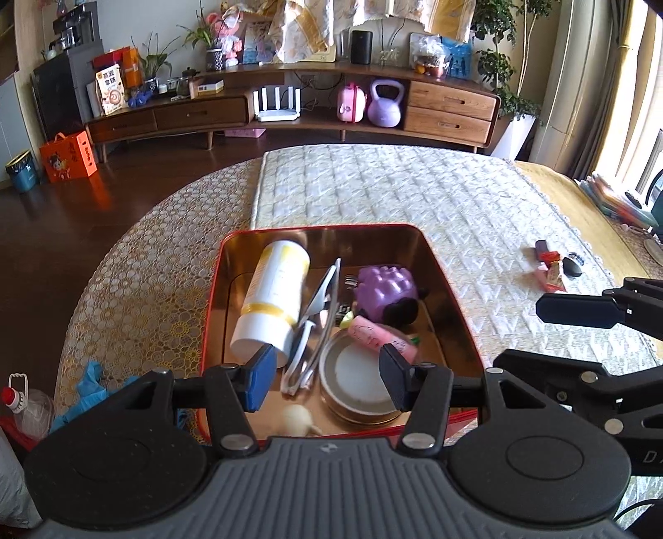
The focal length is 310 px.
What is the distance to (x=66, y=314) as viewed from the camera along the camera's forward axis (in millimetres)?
841

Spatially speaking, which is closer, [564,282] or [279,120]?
[564,282]

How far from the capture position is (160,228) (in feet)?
1.237

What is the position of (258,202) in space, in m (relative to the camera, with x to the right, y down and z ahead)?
(-0.094, -0.100, 0.405)

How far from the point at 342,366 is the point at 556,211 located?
0.504 meters

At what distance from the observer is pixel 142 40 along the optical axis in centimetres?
130.4

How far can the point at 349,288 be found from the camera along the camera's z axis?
0.970 feet

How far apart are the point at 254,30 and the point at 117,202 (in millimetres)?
1238

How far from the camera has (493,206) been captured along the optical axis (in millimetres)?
436

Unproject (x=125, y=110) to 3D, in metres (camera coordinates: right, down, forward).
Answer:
(-1.239, -1.016, 1.389)

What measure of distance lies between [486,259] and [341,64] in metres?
1.576

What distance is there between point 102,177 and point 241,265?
6.226 ft

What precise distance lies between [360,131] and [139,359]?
1580 mm

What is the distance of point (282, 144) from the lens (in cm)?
165.7

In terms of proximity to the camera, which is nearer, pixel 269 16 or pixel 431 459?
pixel 431 459

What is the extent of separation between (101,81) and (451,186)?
6.767ft

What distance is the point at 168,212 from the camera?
1.318 ft

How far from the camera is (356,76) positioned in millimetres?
1446

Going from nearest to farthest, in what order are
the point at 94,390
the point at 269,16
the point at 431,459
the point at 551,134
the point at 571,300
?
the point at 431,459, the point at 571,300, the point at 94,390, the point at 269,16, the point at 551,134

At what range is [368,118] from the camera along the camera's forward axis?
5.053 ft

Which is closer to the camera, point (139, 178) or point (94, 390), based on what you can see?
point (94, 390)

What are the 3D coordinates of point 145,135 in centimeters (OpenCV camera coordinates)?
(-110.8, -85.6, 150.2)

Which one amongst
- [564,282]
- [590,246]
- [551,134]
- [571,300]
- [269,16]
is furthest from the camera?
[551,134]
